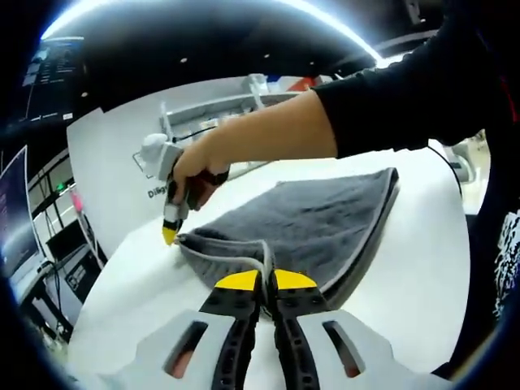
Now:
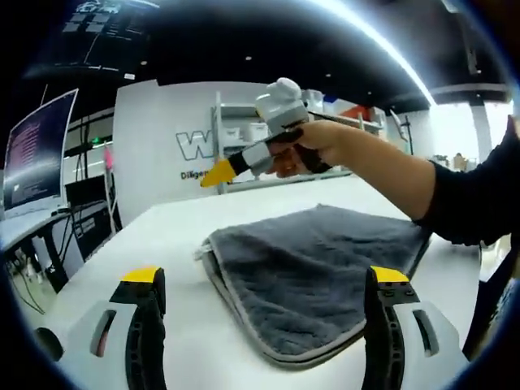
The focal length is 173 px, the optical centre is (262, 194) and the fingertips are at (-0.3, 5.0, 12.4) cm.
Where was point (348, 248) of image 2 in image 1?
[309, 219]
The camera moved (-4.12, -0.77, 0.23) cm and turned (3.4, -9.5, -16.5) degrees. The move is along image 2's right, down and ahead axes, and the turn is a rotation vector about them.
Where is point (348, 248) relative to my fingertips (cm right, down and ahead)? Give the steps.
In image 1: (309, 219)
Lens distortion: too large to triangulate
Depth ~ 23.7 cm
Right of the camera ~ 13.5 cm
Down from the camera ~ 8.5 cm
From the fingertips = (right, down, depth) - fingertips = (13.5, 8.5, 23.7) - (-0.3, 5.0, 12.4) = (13.8, 3.5, 11.3) cm
Between the fingers? no
